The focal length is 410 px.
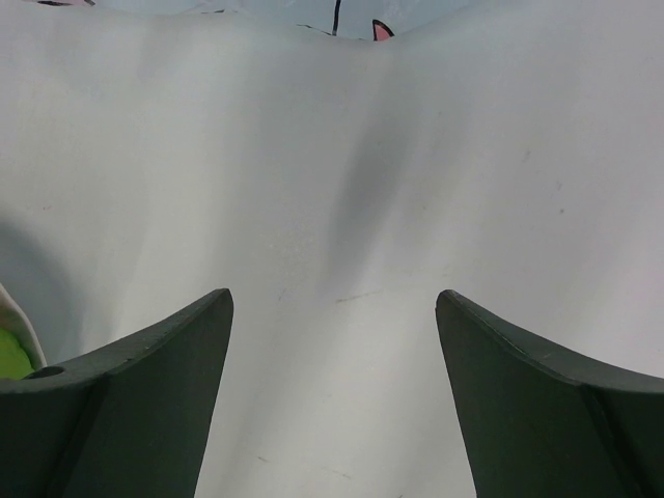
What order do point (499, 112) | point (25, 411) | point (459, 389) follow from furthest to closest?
point (499, 112)
point (459, 389)
point (25, 411)

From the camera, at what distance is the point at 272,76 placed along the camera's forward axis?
25.9 cm

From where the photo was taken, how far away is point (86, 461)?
0.066m

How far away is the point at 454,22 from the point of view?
0.246m

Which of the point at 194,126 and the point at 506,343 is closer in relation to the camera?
the point at 506,343

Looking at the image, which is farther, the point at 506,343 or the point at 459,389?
the point at 459,389

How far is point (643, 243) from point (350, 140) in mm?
199

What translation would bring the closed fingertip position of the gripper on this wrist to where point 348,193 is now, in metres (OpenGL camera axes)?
(0.009, 0.055, -0.116)

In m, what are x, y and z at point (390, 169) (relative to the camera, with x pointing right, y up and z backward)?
(0.035, 0.053, -0.262)

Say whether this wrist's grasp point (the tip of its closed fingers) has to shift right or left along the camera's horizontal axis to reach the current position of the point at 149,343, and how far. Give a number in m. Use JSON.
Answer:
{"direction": "left", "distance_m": 0.042}

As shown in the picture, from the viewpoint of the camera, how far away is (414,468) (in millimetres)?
290

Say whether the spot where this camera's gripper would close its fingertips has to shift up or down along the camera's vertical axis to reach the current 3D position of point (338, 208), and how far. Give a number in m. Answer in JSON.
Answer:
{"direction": "up", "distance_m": 0.046}

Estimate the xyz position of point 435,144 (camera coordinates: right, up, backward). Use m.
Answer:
(0.063, 0.068, -0.258)

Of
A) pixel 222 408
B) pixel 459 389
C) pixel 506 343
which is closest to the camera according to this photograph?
pixel 506 343

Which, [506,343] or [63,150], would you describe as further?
[63,150]

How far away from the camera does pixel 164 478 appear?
0.093 meters

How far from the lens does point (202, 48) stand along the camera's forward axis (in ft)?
0.852

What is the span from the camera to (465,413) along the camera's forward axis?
12.0 centimetres

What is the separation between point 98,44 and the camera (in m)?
0.264

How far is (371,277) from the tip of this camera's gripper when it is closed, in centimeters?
12.5

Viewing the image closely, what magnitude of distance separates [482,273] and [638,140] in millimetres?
124

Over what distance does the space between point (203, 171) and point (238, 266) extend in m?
0.067

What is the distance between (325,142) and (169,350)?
195 millimetres

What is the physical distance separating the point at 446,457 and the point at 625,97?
0.263 m

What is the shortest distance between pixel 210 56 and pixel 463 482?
13.41 inches

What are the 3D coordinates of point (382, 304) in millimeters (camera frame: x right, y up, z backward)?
(31, -35, -275)

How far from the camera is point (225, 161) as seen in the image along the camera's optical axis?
269 mm
